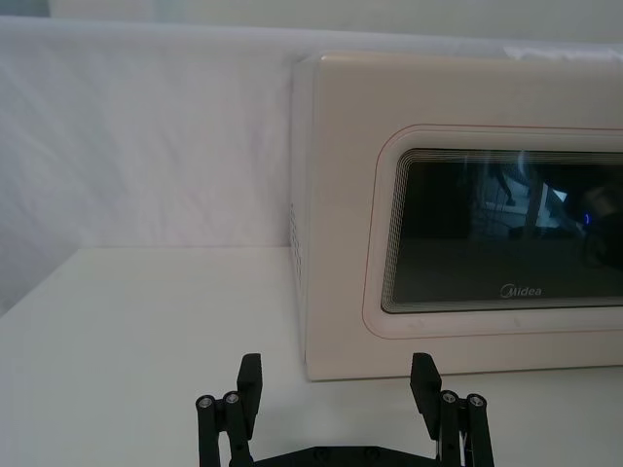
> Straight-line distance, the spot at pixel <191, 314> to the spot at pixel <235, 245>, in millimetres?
181 mm.
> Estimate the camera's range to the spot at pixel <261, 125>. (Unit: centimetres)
50.5 cm.
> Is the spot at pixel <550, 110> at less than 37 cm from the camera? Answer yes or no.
Yes.
